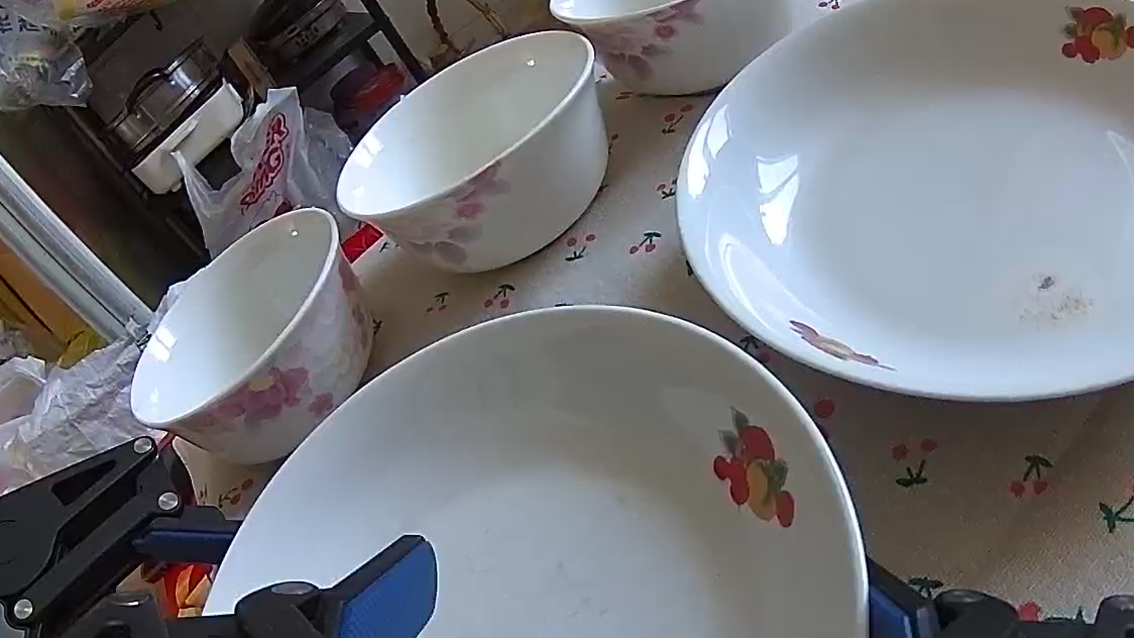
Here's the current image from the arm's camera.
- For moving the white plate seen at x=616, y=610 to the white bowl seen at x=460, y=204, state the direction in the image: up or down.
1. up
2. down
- 1.
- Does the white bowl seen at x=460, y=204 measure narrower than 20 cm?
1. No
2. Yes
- 2.
